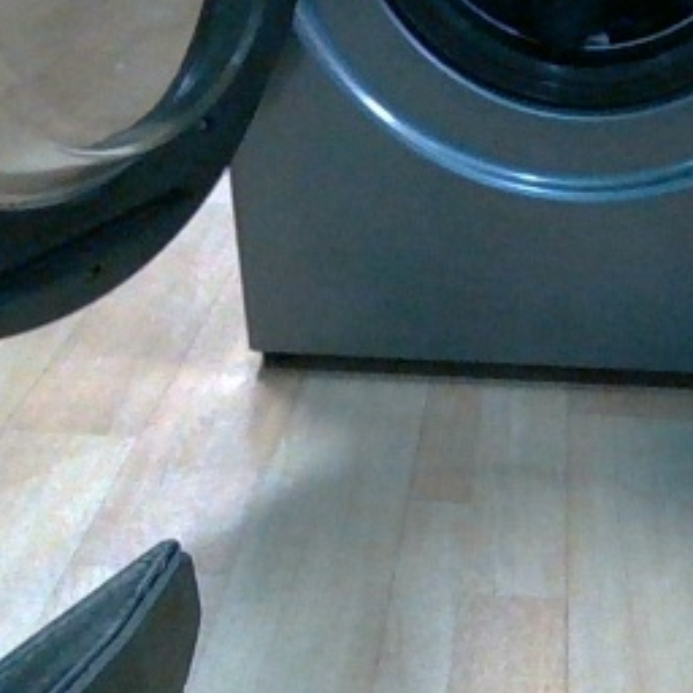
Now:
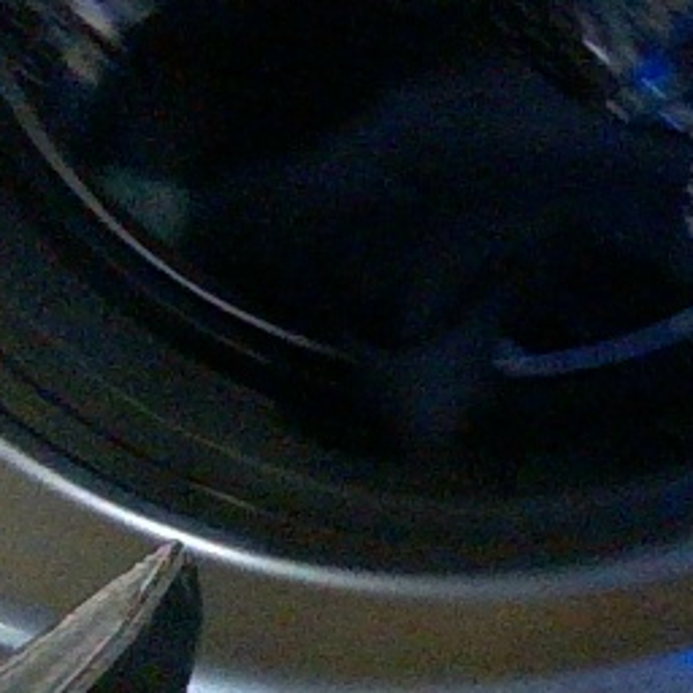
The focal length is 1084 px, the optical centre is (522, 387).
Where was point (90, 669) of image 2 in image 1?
on the gripper
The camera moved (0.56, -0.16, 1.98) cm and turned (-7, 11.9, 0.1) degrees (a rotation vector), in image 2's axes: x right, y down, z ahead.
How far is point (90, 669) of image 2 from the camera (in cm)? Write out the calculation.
In image 1: it moves with the camera, so can't triangulate
Depth by eye ≈ 7.9 cm
